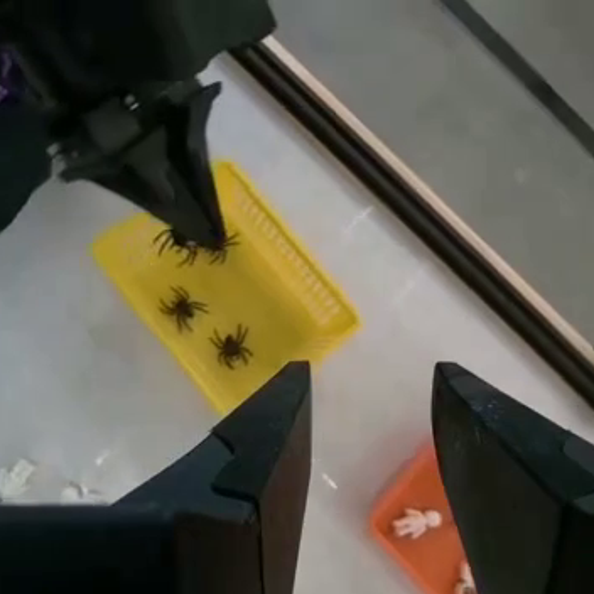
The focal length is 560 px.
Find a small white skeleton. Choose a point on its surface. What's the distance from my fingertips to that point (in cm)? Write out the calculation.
Where the fingertips would meet: at (384, 396), depth ≈ 10.9 cm
Small white skeleton: at (415, 522), depth ≈ 39.8 cm
Forward = object depth − fingertip depth = 39.8 − 10.9 = 28.9 cm
Right of the fingertips ≈ 5.1 cm
Down from the fingertips ≈ 14.0 cm
Distance = √(forward² + right² + down²) = √(28.9² + 5.1² + 14.0²) = 32.5 cm
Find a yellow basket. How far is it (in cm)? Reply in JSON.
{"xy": [265, 292], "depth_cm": 41.9}
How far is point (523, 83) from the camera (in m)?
1.605
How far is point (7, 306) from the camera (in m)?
0.381
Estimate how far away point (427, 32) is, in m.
1.567
